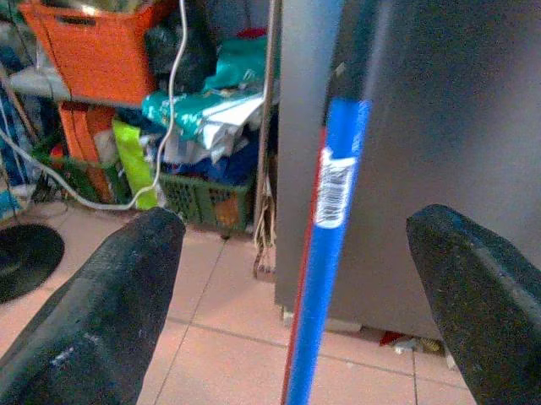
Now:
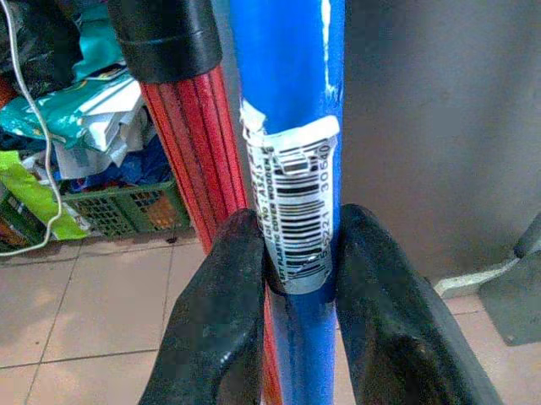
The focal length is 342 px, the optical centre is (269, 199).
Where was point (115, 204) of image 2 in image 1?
[193, 192]
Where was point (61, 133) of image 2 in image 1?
[182, 126]
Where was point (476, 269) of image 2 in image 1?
hidden
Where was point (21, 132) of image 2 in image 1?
[152, 117]
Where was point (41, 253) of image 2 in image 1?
[119, 215]
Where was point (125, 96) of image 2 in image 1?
[235, 112]
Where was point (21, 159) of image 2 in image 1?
[140, 136]
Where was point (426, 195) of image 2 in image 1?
hidden
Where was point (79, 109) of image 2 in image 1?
[202, 112]
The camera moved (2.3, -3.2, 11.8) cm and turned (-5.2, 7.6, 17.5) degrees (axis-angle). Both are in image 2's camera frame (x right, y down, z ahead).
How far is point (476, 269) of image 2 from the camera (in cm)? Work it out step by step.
Same point in image 1: hidden, so can't triangulate
Estimated depth ≈ 74.2 cm
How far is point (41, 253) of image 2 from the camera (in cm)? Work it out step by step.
Same point in image 1: (119, 215)
Lens distortion: small
Without the rotation = (119, 215) rotated by (5.2, -7.6, -17.5) degrees = (71, 239)
Parallax in x = 71 - 41 = 30 px
Pixels from centre = 71 - 269 = -198 px
Depth = (focal length * move right - pixels from centre * move ahead) / parallax = (342 * 2.3 - (-198) * 11.8) / 30 = (786.6 - (-2336.4)) / 30 = 3123 / 30 = 104.1 cm
